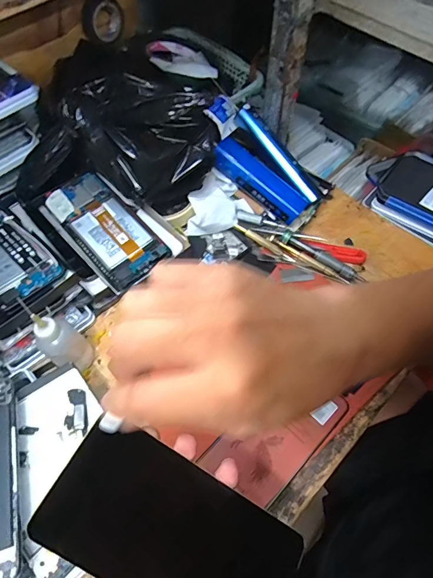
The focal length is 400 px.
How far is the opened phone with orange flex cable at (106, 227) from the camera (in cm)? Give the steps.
Edges: (60, 187), (146, 275)
Real size ≈ 14.0 cm
Size in the image = √((146 − 60)² + (275 − 187)²) = 123 px
Depth = focal length × real size / size in the image = 400 × 14.0 / 123 = 45.5 cm
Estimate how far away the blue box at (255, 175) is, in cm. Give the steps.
Edges: (216, 146), (300, 215)
Real size ≈ 13.6 cm
Size in the image = √((300 − 216)² + (215 − 146)²) = 109 px
Depth = focal length × real size / size in the image = 400 × 13.6 / 109 = 49.9 cm
